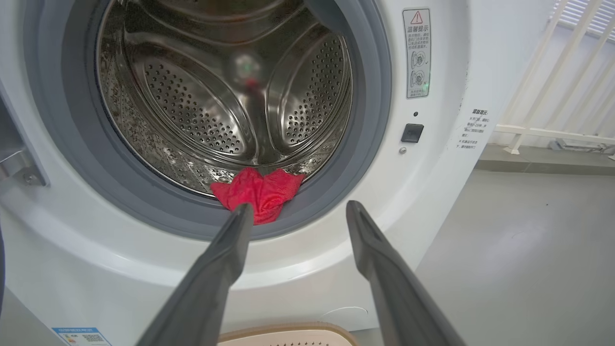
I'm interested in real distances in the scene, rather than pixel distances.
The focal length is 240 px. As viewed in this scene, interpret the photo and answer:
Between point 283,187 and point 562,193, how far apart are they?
5.376 ft

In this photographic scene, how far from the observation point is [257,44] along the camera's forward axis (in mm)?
492

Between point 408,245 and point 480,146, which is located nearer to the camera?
point 480,146

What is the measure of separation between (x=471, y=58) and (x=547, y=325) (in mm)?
777

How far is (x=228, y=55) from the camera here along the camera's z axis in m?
0.499

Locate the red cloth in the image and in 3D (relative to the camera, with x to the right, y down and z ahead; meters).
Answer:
(259, 192), at (-0.070, 0.009, 0.333)

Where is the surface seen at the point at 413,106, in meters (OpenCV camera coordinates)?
(0.114, -0.086, 0.252)

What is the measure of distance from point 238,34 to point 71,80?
36.3 centimetres

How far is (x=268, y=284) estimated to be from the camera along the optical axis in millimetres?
350

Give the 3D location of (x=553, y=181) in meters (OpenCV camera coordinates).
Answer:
(1.419, -0.030, 1.294)

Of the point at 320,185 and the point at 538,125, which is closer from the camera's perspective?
the point at 320,185

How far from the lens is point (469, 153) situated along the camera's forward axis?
0.277 m

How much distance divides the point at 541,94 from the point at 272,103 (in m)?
1.595

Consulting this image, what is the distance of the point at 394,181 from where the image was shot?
0.305 meters

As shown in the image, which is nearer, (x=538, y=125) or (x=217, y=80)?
(x=217, y=80)

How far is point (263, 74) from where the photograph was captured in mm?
529

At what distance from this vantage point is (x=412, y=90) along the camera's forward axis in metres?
0.241

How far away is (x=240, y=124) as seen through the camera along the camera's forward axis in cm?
58.7
